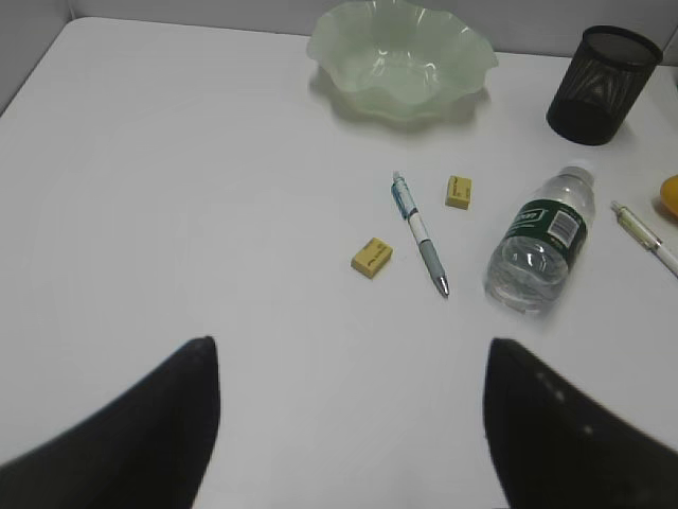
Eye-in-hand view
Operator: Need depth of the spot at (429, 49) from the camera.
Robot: Approximately 0.654 m.
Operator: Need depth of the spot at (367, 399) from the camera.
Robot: Approximately 0.365 m.
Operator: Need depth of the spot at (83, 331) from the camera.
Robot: Approximately 0.379 m.
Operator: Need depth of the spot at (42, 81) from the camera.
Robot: Approximately 0.570 m.
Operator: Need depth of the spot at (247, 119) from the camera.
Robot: Approximately 0.560 m.
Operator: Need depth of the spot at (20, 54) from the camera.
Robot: Approximately 0.567 m.
